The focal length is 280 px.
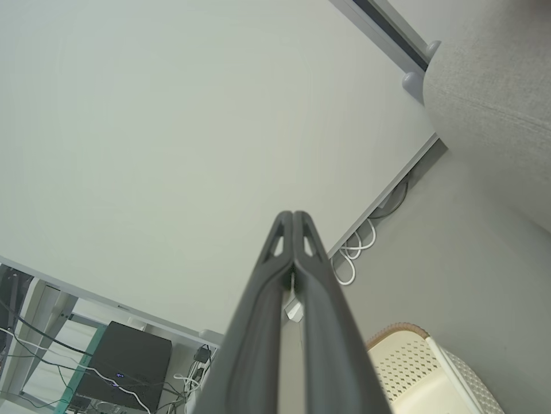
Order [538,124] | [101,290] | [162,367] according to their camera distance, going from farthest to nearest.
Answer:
[162,367] → [101,290] → [538,124]

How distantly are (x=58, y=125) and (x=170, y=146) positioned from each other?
0.23 m

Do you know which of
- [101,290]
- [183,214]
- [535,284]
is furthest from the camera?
[101,290]

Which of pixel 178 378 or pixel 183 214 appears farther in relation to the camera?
pixel 178 378

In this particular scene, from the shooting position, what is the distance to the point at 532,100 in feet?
0.65

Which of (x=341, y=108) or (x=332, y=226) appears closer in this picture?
(x=341, y=108)

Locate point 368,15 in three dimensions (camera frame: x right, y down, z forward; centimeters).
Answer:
(18.9, -39.1, 55.0)

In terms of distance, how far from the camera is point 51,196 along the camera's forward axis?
27.11 inches

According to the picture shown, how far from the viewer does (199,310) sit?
0.90 metres

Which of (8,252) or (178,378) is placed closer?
(8,252)

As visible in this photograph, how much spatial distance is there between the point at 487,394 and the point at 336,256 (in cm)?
57.5

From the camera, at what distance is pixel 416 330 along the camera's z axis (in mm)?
389

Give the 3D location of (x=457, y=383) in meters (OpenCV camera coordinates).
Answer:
(0.207, 0.203, 0.300)

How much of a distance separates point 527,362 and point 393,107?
1.780ft

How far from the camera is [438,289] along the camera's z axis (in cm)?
55.6

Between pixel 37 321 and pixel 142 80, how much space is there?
96.5 centimetres

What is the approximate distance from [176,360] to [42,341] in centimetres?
102.6

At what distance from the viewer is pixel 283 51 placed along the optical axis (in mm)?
570

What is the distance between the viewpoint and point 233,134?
64.5 centimetres

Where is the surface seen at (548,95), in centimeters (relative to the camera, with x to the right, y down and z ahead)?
(20.3, -8.4, 18.6)

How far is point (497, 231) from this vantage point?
0.51m

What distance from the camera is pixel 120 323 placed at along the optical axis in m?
1.94

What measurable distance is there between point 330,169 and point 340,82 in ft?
0.67
